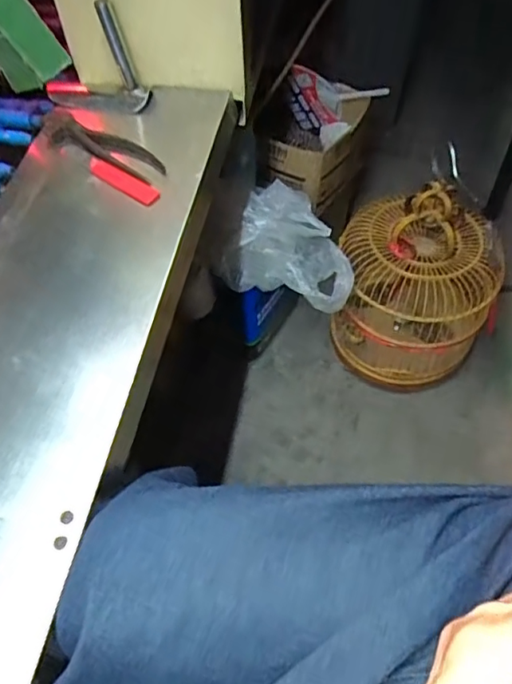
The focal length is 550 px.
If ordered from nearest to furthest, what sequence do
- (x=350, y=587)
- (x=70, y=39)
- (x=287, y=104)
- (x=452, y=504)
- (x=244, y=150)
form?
(x=350, y=587)
(x=452, y=504)
(x=70, y=39)
(x=244, y=150)
(x=287, y=104)

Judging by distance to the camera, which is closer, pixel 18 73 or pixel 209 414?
pixel 18 73

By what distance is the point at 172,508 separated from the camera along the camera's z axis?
0.397 meters

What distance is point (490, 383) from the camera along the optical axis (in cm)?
145.9

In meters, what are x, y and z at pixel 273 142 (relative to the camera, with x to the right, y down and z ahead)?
(0.038, -0.426, 1.167)

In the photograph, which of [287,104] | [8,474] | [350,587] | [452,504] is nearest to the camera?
[350,587]

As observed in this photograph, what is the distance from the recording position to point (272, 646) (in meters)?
0.366

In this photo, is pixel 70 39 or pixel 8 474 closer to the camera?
pixel 8 474

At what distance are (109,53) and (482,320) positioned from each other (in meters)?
0.907

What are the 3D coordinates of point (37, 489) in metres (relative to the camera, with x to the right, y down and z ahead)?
(-0.183, 0.123, 0.458)

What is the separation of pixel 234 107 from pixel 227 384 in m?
0.787

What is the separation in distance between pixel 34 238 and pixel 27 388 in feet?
0.642

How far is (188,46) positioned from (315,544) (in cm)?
64.5

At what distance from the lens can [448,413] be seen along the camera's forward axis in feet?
4.461

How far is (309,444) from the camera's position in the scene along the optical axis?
4.137 feet

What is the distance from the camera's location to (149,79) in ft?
2.641

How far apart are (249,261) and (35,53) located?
0.464m

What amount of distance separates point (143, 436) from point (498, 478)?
0.868 metres

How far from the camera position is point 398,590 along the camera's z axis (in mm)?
360

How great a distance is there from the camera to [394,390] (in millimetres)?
1355

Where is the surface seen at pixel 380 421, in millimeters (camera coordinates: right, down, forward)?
(302, 191, 1327)

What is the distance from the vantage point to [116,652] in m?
0.363

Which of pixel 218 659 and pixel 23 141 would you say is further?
pixel 23 141
